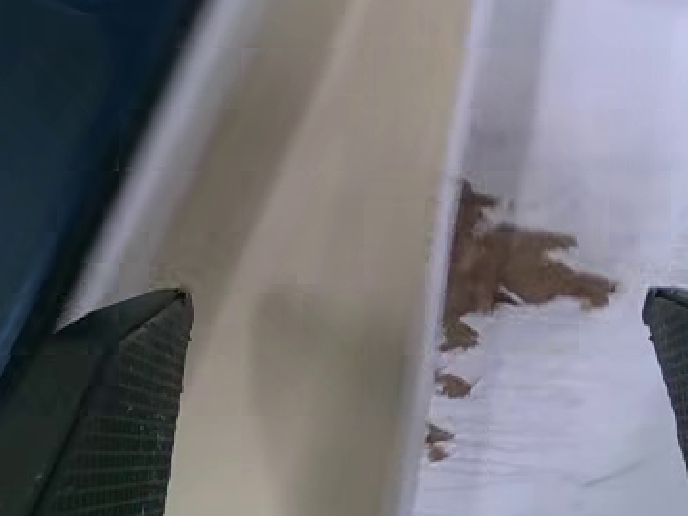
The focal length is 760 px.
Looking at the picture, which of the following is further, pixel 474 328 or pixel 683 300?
pixel 474 328

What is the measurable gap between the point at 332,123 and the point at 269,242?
2.4 centimetres

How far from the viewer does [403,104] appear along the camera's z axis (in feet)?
0.45

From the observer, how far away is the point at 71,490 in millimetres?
63

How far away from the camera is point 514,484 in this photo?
0.13m

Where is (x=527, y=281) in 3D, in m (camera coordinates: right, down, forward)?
(0.032, 0.004, 0.132)

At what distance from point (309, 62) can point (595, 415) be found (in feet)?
0.26

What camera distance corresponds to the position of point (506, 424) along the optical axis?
0.13m

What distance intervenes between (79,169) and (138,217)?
22 mm

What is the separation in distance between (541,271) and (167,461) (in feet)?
0.24

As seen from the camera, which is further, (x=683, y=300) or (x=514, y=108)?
(x=514, y=108)

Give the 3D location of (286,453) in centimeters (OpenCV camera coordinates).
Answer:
(-1.0, 3.3, 12.9)

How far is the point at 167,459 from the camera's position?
91 millimetres

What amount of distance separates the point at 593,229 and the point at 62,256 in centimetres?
8.8

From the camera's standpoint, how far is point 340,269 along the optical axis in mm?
134

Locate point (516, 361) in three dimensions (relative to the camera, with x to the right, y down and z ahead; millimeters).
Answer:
(30, 18, 130)

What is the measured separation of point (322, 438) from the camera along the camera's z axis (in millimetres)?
129

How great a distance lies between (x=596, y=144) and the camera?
0.443ft

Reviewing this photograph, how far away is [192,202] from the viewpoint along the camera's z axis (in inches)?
5.15
